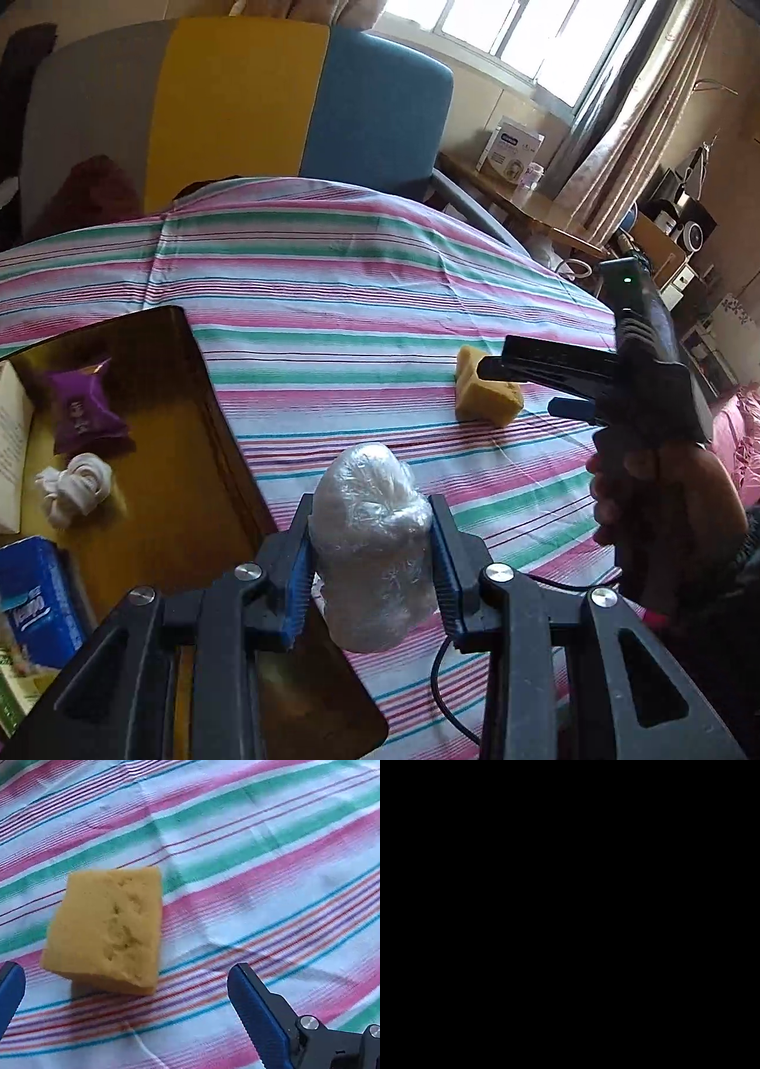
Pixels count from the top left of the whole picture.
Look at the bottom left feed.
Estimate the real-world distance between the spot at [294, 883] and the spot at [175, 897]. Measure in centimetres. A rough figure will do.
8 cm

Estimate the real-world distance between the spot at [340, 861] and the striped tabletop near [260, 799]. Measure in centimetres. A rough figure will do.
8 cm

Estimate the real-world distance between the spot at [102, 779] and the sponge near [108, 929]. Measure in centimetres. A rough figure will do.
15 cm

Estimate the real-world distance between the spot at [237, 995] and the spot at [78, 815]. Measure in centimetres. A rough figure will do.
18 cm

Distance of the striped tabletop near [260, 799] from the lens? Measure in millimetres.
193 mm

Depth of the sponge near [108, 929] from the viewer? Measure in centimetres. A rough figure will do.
13 cm

